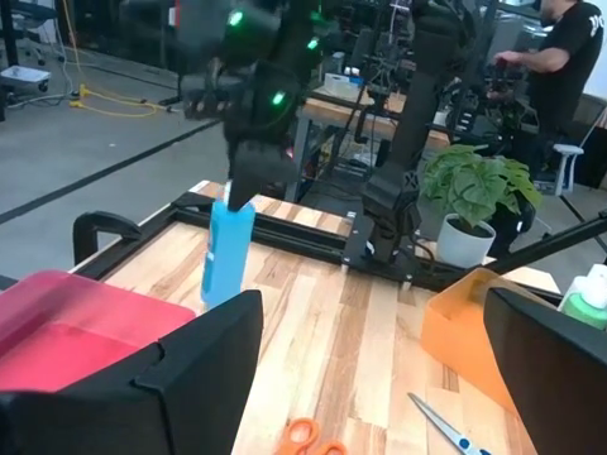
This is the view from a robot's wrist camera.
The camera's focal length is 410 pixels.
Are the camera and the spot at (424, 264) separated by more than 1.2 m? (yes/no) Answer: No.
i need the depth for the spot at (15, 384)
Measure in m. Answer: 0.418
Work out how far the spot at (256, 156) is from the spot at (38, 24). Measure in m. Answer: 5.225
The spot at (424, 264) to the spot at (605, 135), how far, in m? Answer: 3.651
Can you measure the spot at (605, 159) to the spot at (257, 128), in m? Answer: 4.066
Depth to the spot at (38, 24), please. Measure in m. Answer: 4.432
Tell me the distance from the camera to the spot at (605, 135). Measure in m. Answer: 3.316
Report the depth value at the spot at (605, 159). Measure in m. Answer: 3.378
